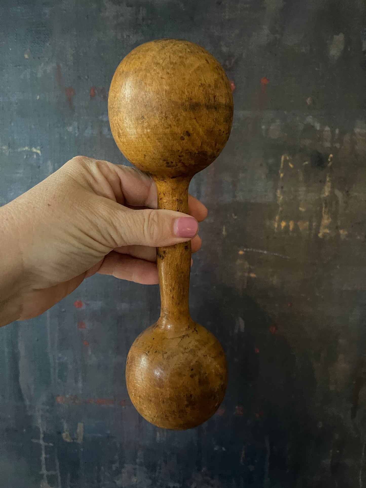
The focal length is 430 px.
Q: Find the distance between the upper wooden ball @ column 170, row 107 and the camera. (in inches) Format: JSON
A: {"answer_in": 9.9}
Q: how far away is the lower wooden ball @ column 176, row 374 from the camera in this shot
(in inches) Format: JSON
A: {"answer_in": 11.0}
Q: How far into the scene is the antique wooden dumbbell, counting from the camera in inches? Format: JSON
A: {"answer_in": 10.3}
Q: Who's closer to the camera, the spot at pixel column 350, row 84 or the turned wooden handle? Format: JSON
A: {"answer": "turned wooden handle"}
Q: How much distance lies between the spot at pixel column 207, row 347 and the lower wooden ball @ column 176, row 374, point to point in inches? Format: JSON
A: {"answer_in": 1.2}
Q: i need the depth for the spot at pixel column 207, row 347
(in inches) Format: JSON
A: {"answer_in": 11.6}
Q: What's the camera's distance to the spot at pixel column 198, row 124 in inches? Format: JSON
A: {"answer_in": 10.1}
